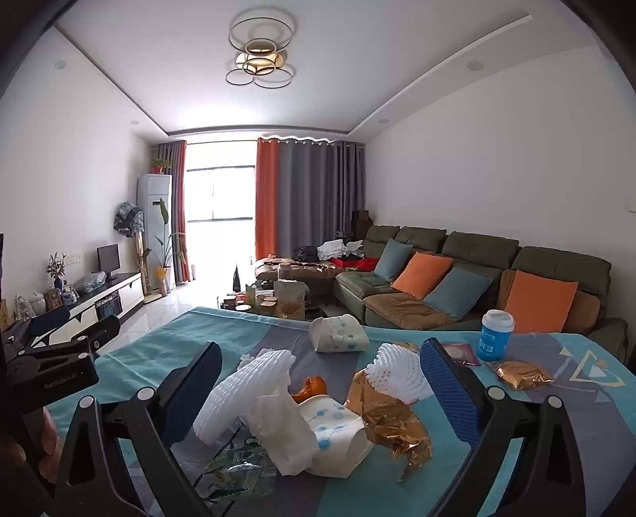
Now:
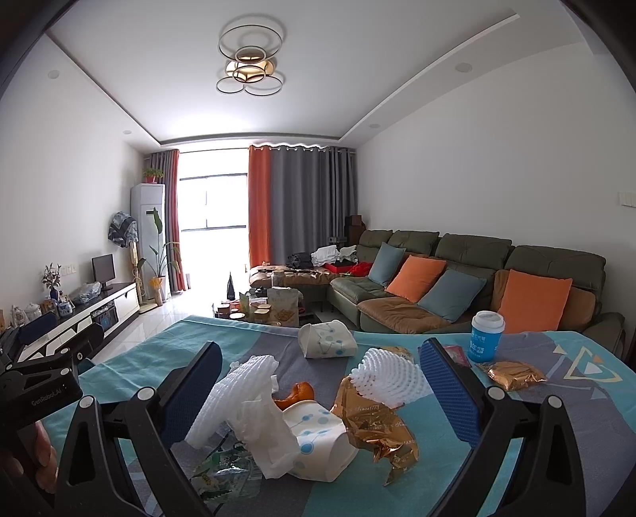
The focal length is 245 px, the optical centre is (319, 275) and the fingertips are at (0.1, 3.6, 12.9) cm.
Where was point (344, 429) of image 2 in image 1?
[362, 425]
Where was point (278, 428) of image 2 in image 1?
[294, 424]
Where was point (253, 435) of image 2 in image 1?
[270, 430]
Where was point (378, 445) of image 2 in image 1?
[398, 441]
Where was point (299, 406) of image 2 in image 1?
[313, 400]
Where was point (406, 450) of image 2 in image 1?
[423, 447]
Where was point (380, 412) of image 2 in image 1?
[396, 408]
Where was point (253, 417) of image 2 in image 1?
[270, 412]
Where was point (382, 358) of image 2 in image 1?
[397, 353]
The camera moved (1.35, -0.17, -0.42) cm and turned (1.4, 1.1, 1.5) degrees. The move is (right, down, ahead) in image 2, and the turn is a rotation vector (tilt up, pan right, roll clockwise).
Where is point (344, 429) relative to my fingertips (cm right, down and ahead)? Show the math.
Match in image 1: (362, 425)
Lens distortion: too large to triangulate
Depth by eye ≈ 17.3 cm
Right of the camera ≈ 2.1 cm
Down from the camera ≈ 12.8 cm
Offset = (right, down, depth) − fingertips = (2.1, 12.8, 17.3) − (0.1, 3.6, 12.9) = (2.0, 9.2, 4.4) cm
Would closing now pinch that exact spot? no
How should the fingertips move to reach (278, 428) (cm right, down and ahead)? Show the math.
Match in image 1: (294, 424)
Lens distortion: too large to triangulate
Depth by eye ≈ 15.4 cm
Right of the camera ≈ -3.1 cm
Down from the camera ≈ 11.4 cm
Offset = (right, down, depth) − fingertips = (-3.1, 11.4, 15.4) − (0.1, 3.6, 12.9) = (-3.2, 7.8, 2.5) cm
Would closing now pinch that exact spot? no
